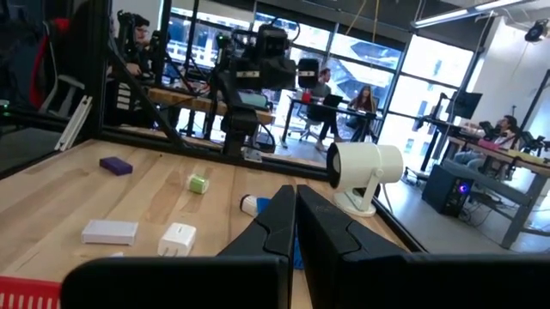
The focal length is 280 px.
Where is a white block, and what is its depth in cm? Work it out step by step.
Location: (176, 241)
Opposite edges: (161, 237), (193, 244)
Apparent span = sqrt((193 - 161)^2 + (244 - 237)^2) = 33 px
Real span: about 4.2 cm
Distance from the camera = focal length * real span / apparent span = 280 * 4.2 / 33 = 35.6 cm
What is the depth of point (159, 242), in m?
0.369
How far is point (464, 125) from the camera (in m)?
3.493
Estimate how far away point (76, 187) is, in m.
0.482
